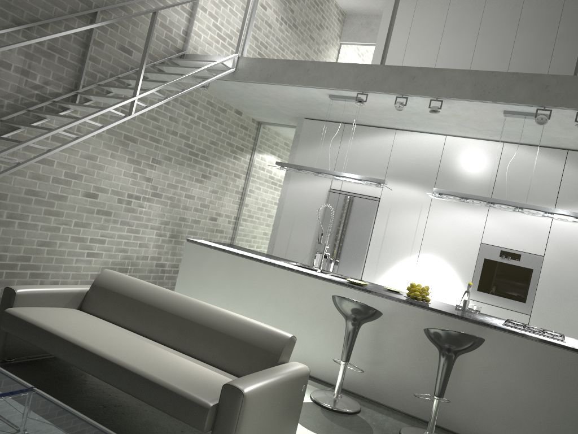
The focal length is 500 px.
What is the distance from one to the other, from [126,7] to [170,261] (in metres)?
3.42

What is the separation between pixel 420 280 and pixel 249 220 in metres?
3.20

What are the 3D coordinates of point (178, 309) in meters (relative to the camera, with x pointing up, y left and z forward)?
(-0.67, 0.80, 3.63)

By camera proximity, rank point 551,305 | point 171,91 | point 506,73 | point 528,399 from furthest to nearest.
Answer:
point 171,91 > point 551,305 > point 506,73 > point 528,399

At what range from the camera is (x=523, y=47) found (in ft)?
26.8

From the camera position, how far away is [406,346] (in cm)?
451

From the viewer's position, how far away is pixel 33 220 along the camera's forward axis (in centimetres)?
528

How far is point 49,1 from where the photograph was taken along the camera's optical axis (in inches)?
196

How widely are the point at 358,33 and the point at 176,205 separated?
5.78 meters

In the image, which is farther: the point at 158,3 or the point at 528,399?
the point at 158,3

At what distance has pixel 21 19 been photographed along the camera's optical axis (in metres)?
4.76

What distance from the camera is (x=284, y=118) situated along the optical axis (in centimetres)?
789

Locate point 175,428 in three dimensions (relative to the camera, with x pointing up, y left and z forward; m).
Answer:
(-1.33, 0.72, 3.16)

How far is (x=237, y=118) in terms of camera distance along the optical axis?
804 centimetres

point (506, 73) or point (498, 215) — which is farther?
point (498, 215)

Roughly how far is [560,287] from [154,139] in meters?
5.24

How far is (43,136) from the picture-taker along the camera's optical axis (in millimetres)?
4194

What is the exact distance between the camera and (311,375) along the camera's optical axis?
4893mm

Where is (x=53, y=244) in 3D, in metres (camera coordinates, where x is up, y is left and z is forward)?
(-0.31, 2.61, 5.56)

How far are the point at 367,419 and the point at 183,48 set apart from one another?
510cm

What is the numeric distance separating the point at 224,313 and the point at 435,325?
198 cm

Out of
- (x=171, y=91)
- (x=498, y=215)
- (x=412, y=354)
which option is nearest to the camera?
(x=412, y=354)

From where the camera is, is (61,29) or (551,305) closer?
(61,29)
